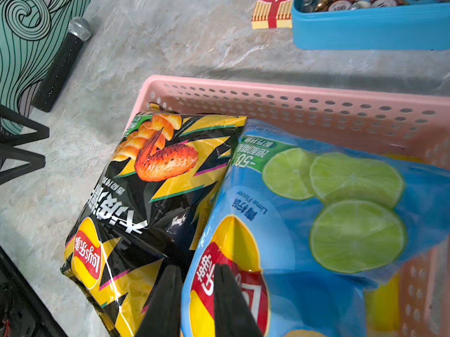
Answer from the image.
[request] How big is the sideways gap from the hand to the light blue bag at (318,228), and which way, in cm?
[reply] 7.3 cm right
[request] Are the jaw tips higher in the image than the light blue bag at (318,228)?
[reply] no
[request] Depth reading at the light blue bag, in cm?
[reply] 13.4 cm
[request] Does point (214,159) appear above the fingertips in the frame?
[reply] yes
